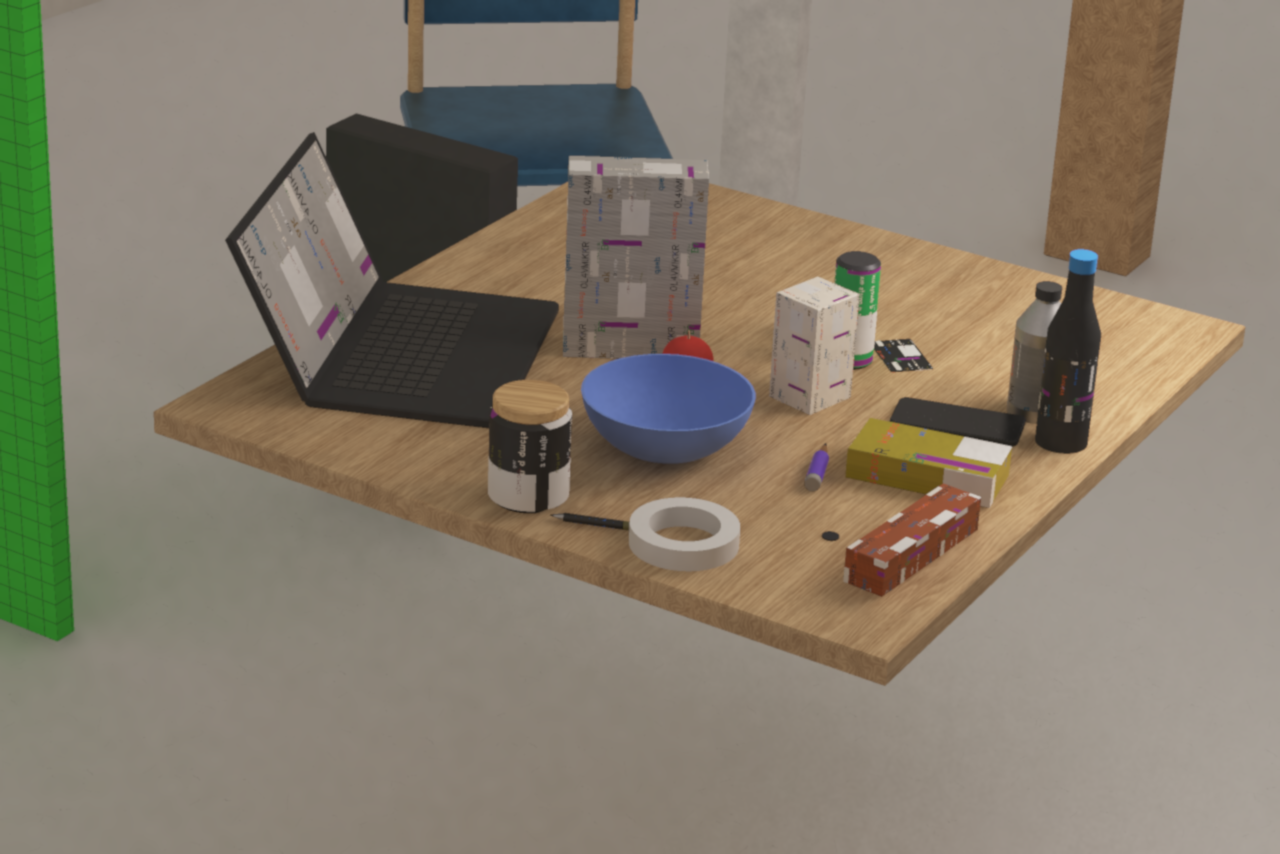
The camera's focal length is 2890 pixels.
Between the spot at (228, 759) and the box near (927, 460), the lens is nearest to the box near (927, 460).
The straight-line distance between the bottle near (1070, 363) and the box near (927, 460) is 0.7 feet.
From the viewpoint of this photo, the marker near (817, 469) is 10.4 feet away.
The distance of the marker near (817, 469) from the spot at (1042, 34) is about 13.4 feet.
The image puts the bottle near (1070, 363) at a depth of 10.5 feet.
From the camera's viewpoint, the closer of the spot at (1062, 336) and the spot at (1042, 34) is the spot at (1062, 336).
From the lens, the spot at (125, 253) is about 18.5 feet away.
